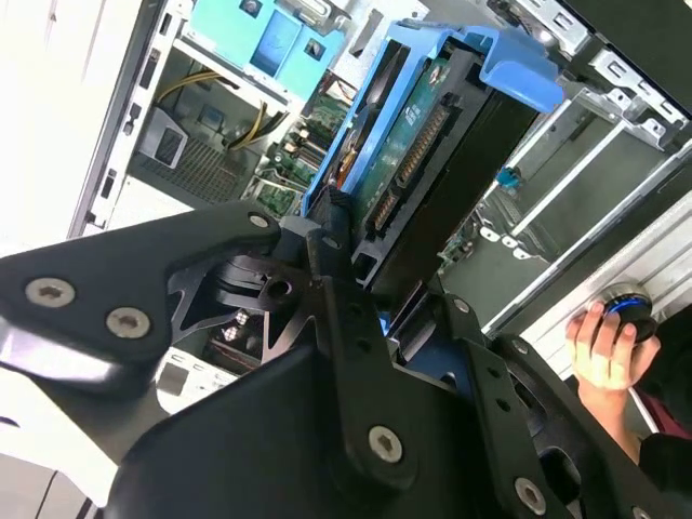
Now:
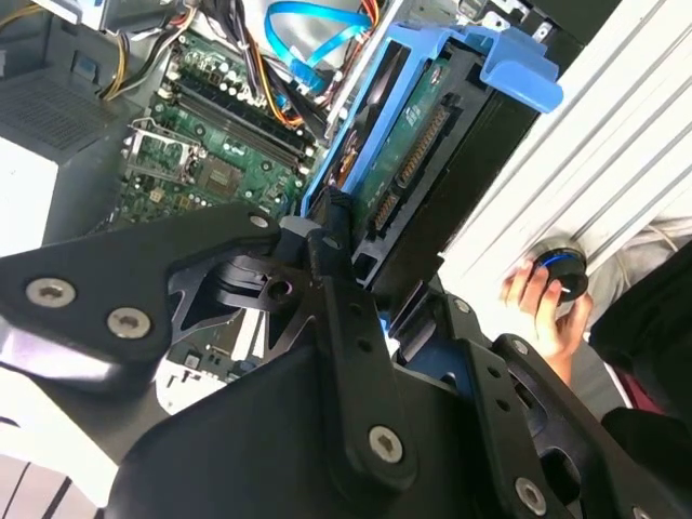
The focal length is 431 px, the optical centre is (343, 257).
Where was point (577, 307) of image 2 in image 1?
[644, 348]
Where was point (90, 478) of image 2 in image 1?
on the gripper
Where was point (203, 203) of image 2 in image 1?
hidden
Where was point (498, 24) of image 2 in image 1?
[654, 127]
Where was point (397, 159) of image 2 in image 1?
moved
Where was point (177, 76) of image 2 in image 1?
[307, 133]
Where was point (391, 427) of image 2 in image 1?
on the gripper
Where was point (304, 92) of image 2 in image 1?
hidden
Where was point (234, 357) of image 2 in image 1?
hidden
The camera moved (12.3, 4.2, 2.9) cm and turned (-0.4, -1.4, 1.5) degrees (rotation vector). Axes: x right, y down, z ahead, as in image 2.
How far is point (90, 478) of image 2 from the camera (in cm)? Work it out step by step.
Same point in image 1: it moves with the camera, so can't triangulate
Estimated depth ~ 6.1 cm
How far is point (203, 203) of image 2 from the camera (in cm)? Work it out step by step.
Same point in image 1: hidden, so can't triangulate
Estimated depth ~ 46.9 cm
